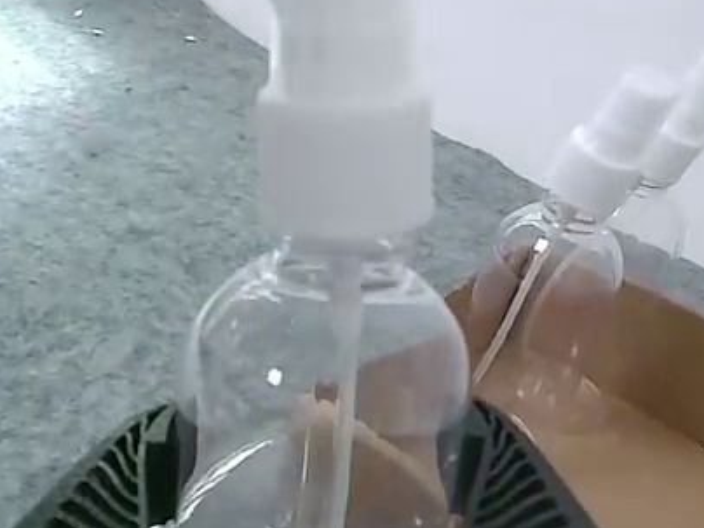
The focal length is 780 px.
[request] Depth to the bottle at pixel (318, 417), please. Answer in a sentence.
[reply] That's 0.122 metres.
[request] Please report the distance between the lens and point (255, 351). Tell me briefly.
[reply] 0.124 metres.
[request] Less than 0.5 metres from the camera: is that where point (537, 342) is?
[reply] yes
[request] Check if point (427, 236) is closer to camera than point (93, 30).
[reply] yes
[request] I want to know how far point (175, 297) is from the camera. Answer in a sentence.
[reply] I'd say 0.330 metres.
